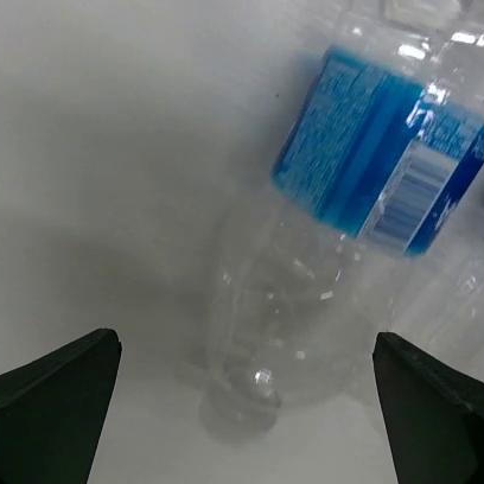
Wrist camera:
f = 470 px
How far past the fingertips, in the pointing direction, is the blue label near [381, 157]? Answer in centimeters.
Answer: About 2.4 cm along the axis.
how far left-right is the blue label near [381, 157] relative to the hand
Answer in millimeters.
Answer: About 37 mm to the right, I think.
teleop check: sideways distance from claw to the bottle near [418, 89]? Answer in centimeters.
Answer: Roughly 4.5 cm to the right.
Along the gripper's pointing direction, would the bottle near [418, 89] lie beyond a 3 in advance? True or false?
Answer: False
